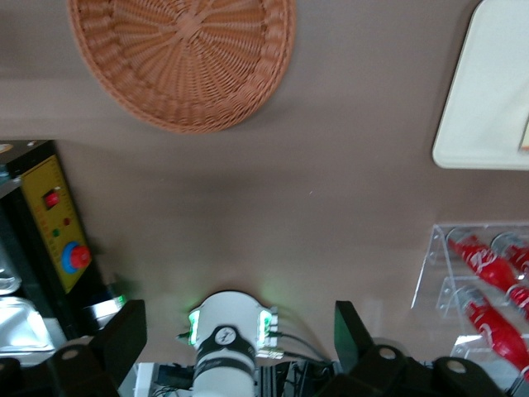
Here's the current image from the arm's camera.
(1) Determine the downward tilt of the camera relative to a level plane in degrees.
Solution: approximately 62°
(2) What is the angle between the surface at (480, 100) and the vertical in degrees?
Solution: approximately 90°
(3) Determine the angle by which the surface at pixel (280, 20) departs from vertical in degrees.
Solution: approximately 36°
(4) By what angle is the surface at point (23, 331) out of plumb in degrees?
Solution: approximately 86°
